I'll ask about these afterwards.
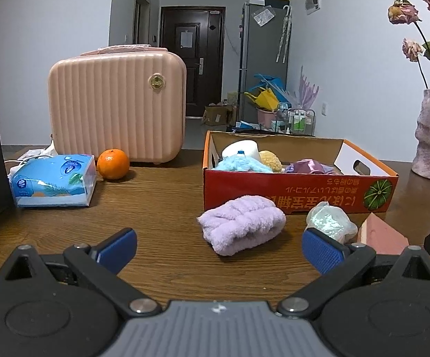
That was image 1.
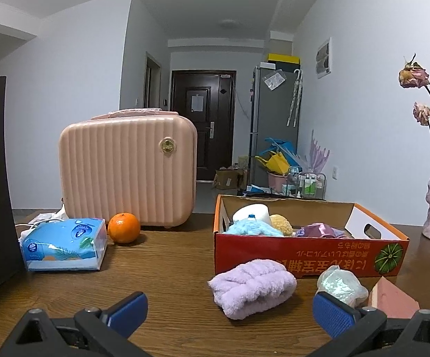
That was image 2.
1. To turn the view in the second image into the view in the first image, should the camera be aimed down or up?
down
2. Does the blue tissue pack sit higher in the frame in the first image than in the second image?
yes
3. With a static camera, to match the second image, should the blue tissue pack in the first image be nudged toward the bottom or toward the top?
toward the bottom
